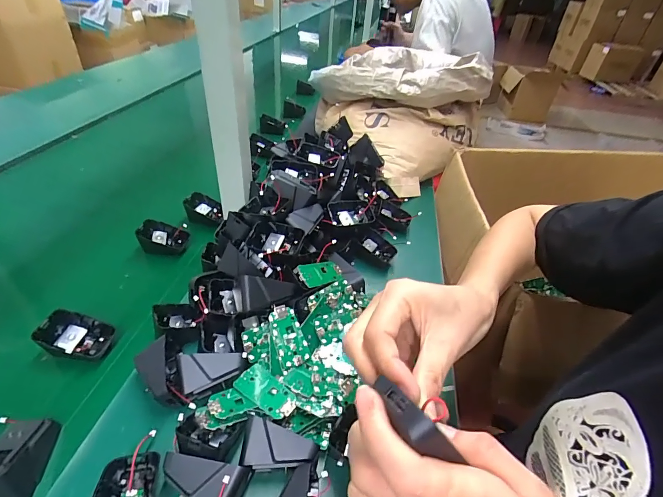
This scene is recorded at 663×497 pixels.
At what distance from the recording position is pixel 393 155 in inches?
27.76

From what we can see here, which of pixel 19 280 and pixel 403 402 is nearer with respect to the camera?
pixel 403 402

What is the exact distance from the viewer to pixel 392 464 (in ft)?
0.47

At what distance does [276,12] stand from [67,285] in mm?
1934

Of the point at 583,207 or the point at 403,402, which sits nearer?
the point at 403,402

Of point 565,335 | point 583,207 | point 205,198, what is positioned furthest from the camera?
point 205,198

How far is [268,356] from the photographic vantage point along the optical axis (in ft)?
1.21

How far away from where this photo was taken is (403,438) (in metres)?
0.15

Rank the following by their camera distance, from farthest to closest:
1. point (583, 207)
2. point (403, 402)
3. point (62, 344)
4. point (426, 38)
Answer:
1. point (426, 38)
2. point (62, 344)
3. point (583, 207)
4. point (403, 402)

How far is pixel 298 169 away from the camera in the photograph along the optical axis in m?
0.53

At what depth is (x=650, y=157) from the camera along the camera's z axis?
657 millimetres

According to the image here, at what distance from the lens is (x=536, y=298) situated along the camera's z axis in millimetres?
402

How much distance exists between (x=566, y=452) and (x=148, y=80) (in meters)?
1.60

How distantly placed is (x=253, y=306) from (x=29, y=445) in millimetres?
220

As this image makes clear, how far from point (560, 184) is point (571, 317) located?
416mm

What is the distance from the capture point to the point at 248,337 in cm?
36.3

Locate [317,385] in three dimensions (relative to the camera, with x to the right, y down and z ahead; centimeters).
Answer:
(-1.4, 13.7, 34.7)

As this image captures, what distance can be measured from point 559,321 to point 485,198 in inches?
14.91

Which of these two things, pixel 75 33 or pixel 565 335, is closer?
pixel 565 335

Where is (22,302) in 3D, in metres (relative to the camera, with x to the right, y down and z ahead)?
(-0.655, 0.115, 0.736)

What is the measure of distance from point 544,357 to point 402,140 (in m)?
0.47

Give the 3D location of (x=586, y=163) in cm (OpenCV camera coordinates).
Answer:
(49.8, -16.6, 67.8)

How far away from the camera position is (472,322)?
23.1cm
